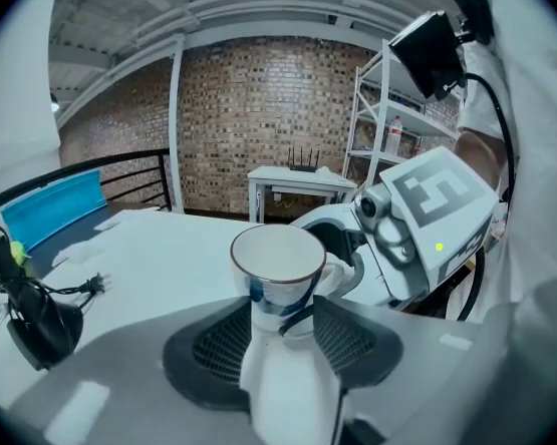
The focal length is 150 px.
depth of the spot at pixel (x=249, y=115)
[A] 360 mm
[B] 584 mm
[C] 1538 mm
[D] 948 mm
C
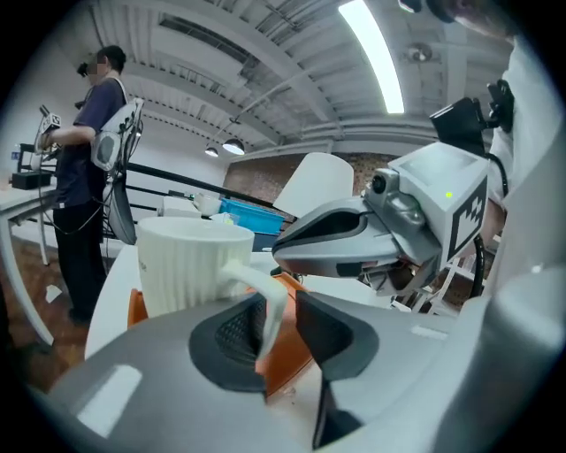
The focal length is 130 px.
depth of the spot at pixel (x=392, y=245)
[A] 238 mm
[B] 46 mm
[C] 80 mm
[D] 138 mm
C
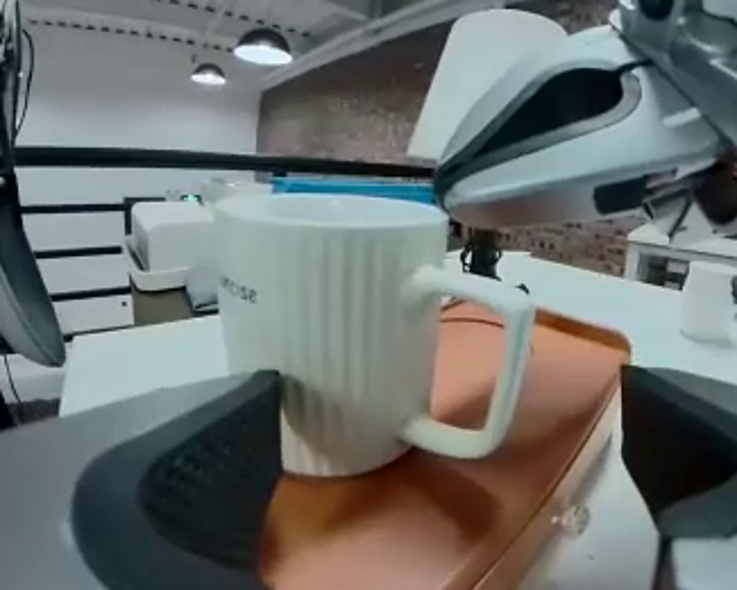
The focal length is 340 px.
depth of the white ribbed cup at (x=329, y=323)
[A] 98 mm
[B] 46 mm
A
